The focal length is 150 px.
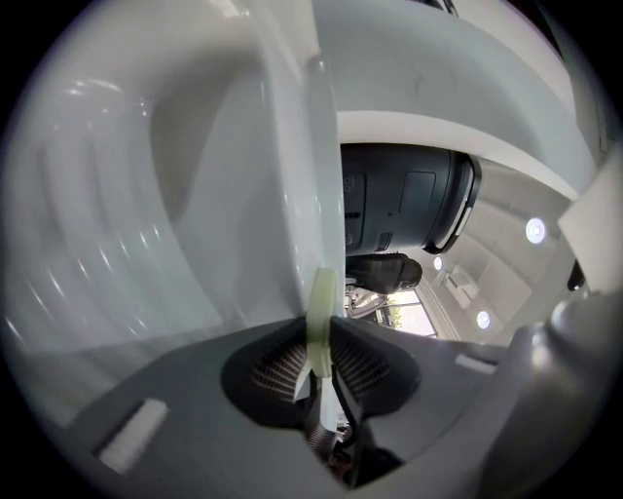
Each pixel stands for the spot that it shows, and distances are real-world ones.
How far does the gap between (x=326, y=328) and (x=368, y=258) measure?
3.186 ft

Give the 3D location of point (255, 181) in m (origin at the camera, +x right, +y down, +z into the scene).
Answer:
(-0.030, -0.037, 0.072)

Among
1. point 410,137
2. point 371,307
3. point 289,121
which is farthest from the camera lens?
point 371,307

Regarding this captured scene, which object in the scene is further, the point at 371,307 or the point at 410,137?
the point at 371,307

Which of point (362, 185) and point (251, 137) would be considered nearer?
point (251, 137)

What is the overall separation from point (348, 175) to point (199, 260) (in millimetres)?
445

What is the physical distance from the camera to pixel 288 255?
0.08m

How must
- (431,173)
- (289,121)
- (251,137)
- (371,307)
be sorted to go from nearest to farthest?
(251,137), (289,121), (431,173), (371,307)

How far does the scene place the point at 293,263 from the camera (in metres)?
0.09

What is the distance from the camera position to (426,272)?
5020mm

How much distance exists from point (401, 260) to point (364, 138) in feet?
2.84

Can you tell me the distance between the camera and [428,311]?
4326 millimetres

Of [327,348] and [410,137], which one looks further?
[410,137]

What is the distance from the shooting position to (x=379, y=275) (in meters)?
1.03

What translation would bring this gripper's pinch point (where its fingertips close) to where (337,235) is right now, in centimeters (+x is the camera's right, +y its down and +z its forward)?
(2.0, -7.0, 5.1)

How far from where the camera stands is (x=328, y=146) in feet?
0.40

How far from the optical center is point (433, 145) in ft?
0.91

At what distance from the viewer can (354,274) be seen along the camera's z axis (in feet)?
3.57

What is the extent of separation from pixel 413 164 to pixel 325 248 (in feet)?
1.44

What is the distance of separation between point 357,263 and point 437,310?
217.40 inches

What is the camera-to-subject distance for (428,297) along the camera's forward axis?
4595 mm

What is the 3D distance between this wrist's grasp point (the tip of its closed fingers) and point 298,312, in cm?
2.2

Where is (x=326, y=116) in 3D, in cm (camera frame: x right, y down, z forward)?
(1.4, -12.9, 11.2)

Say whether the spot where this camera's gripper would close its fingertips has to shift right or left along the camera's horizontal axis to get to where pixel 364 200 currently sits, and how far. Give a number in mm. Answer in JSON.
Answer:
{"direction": "right", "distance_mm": 166}

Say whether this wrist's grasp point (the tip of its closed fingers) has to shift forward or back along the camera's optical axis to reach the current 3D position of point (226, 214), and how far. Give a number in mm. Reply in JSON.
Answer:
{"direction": "back", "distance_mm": 39}

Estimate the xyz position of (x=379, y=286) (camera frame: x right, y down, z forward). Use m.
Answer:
(0.536, 0.286, 1.094)

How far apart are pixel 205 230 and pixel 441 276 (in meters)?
6.60
